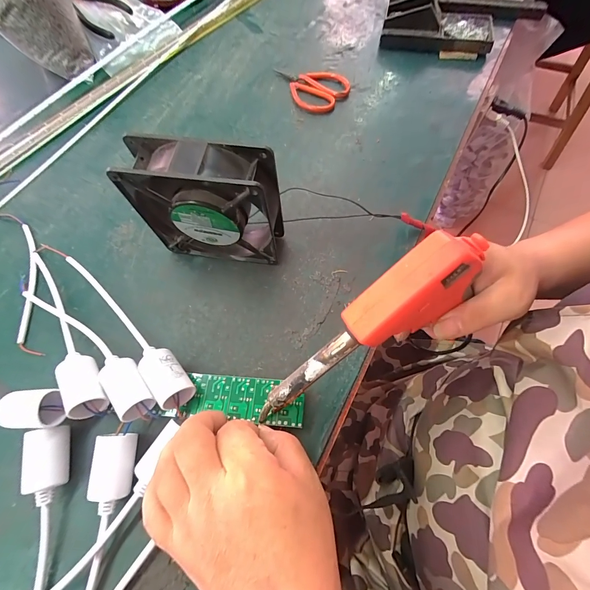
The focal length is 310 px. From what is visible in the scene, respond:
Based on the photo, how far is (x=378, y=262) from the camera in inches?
12.90

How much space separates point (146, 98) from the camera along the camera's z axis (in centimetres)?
44.7

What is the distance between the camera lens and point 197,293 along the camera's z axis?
12.48 inches

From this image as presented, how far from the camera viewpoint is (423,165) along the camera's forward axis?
369 millimetres

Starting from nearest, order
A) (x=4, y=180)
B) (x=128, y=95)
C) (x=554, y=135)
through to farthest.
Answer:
(x=4, y=180) → (x=128, y=95) → (x=554, y=135)

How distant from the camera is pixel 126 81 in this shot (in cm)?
46.5

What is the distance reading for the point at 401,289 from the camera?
18.3 centimetres

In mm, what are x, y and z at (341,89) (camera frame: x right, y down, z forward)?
(64, -283, 427)

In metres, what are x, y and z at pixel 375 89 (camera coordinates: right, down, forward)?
(0.112, -0.287, 0.432)

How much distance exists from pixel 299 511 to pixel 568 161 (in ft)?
5.94

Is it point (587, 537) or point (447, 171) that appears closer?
point (587, 537)

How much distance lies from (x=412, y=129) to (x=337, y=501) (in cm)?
46.0

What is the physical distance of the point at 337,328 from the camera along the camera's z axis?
0.29 meters

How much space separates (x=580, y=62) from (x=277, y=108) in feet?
4.90

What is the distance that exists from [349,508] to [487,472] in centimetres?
18.9

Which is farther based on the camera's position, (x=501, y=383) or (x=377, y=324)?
(x=501, y=383)

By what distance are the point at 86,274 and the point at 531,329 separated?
385 mm

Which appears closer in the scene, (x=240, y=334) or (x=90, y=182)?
(x=240, y=334)

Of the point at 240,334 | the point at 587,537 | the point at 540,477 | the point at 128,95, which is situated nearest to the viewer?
the point at 587,537

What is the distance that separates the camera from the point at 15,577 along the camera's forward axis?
0.23 meters

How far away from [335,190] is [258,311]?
0.576 ft

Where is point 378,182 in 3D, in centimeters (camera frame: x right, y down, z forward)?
(10.0, -13.4, 36.9)

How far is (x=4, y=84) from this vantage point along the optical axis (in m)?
0.47
